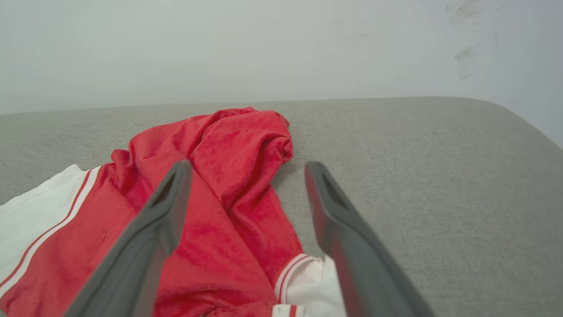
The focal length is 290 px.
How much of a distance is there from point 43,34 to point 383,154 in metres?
0.756

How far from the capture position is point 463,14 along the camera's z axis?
22.47 inches

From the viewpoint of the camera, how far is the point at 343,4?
1.842 ft

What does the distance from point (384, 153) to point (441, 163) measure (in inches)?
2.38

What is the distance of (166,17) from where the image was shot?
0.567m

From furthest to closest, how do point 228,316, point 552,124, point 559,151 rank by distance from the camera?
point 552,124 > point 559,151 > point 228,316

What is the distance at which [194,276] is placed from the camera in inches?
7.23

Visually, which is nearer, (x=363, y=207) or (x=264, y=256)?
(x=264, y=256)

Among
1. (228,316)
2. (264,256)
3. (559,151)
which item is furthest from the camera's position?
(559,151)

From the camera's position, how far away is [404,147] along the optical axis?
36.9cm

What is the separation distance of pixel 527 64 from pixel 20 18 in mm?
1102

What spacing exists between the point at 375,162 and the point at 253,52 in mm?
393

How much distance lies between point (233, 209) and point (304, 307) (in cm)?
11.2

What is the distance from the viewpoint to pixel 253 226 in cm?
25.0

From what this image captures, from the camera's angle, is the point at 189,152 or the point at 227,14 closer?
the point at 189,152

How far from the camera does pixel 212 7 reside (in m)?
0.558

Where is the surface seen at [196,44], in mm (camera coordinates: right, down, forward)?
(-183, -249, 600)

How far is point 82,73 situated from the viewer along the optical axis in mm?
634

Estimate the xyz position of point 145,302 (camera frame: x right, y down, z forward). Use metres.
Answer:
(-0.031, 0.033, 0.063)

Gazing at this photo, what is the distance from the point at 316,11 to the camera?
1.858ft

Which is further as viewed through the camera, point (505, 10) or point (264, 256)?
point (505, 10)

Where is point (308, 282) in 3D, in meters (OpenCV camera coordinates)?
(0.017, 0.082, 0.196)

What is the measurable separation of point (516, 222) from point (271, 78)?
498 mm
